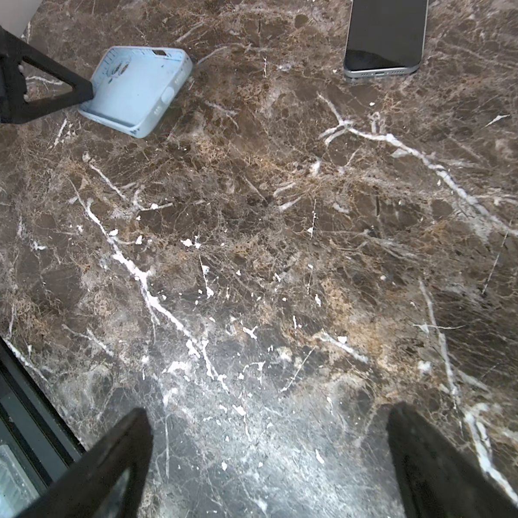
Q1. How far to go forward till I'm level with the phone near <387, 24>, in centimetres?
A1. The phone near <387, 24>: 28.1 cm.

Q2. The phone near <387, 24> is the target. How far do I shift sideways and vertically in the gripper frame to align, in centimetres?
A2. You'd move 11.6 cm right and 15.0 cm up.

